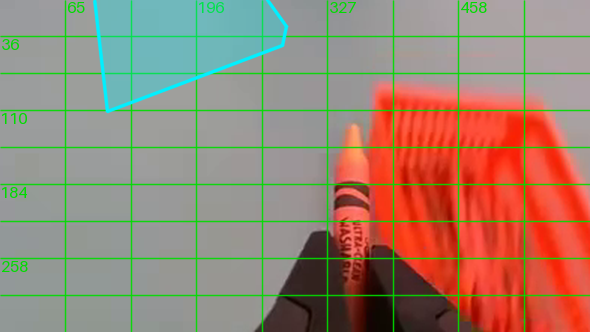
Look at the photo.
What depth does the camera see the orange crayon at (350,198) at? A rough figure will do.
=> Around 11 cm
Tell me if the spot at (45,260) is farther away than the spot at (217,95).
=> No
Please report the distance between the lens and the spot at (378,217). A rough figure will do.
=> Around 25 cm
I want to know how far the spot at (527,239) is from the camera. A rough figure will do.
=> Around 28 cm
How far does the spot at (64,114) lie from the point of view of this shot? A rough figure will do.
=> Around 28 cm
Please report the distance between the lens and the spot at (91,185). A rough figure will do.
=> Around 26 cm
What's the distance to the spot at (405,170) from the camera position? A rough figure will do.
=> Around 30 cm
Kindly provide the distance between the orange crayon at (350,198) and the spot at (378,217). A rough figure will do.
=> Around 14 cm
